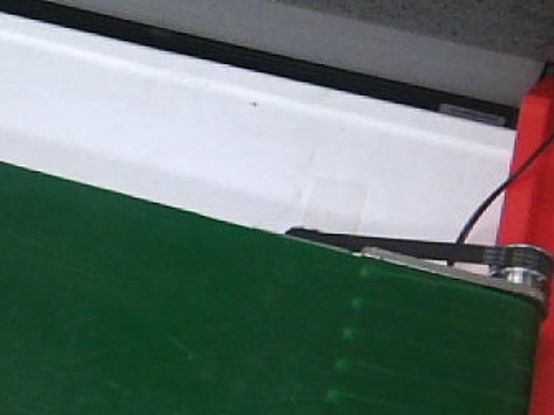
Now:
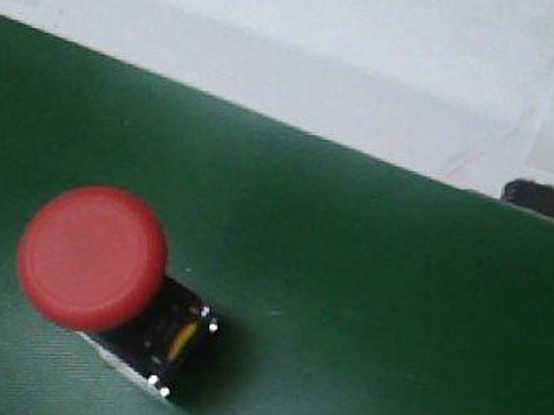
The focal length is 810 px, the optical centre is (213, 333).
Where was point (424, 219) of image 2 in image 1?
[224, 249]
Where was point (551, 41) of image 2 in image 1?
[308, 144]
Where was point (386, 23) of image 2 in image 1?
[183, 138]
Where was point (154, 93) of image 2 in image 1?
[0, 176]
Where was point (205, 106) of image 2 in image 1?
[43, 183]
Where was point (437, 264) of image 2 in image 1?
[237, 279]
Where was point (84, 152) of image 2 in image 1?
out of view
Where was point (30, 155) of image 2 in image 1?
out of view
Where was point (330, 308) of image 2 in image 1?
[159, 319]
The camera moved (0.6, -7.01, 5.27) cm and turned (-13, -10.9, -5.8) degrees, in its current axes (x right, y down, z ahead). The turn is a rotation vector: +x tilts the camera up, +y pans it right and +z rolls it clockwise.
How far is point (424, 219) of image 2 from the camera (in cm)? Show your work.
In image 1: (224, 249)
Lens distortion: small
Without the rotation = (224, 249) rotated by (13, 10.9, 5.8) degrees = (405, 61)
Disparity in y = 61 - 219 = -158 px
Pixels from centre = 61 - 333 = -272 px
Depth = (focal length * move down - pixels from centre * move ahead) / disparity = (810 * (-7.01) - (-272) * 5.27) / (-158) = (-5678.1 - (-1433.44)) / (-158) = -4244.66 / (-158) = 26.9 cm
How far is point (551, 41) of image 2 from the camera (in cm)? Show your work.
In image 1: (308, 144)
Lens distortion: small
Without the rotation = (308, 144) rotated by (13, 10.9, 5.8) degrees = (517, -58)
Disparity in y = -58 - 41 = -99 px
Pixels from centre = -58 - 333 = -391 px
Depth = (focal length * move down - pixels from centre * move ahead) / disparity = (810 * (-7.01) - (-391) * 5.27) / (-99) = (-5678.1 - (-2060.57)) / (-99) = -3617.53 / (-99) = 36.5 cm
